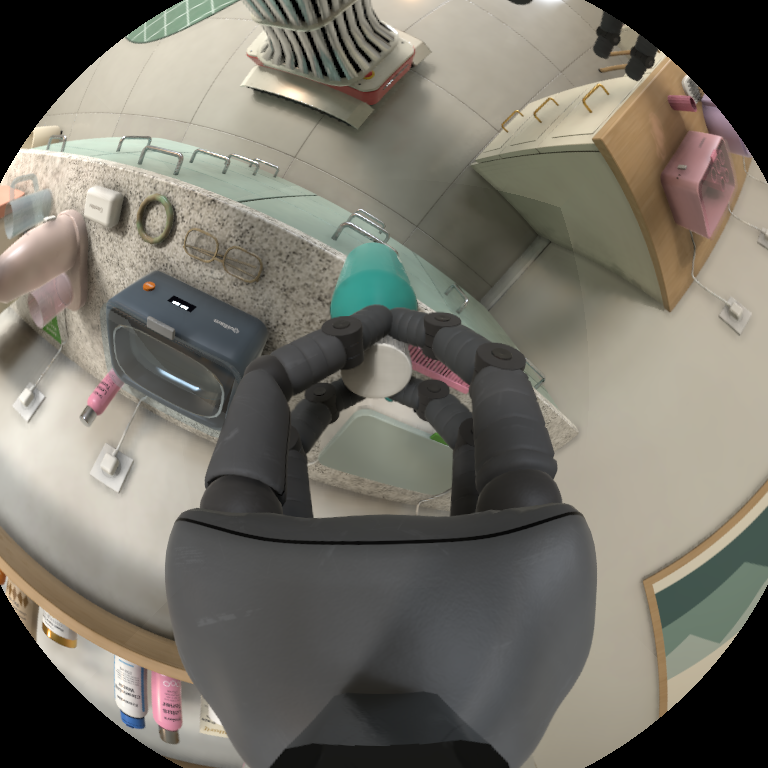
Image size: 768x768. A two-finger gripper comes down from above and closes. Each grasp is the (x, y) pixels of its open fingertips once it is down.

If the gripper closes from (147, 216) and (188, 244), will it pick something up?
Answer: No

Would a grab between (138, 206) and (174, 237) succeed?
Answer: Yes

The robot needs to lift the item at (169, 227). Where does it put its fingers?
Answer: [[154, 187], [160, 248]]

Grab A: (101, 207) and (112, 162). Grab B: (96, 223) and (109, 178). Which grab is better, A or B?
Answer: B

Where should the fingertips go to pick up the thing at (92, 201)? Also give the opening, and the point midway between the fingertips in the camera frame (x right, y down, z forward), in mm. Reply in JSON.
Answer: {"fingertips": [[100, 181], [113, 229]], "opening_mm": 90, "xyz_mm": [-404, -260, 152]}

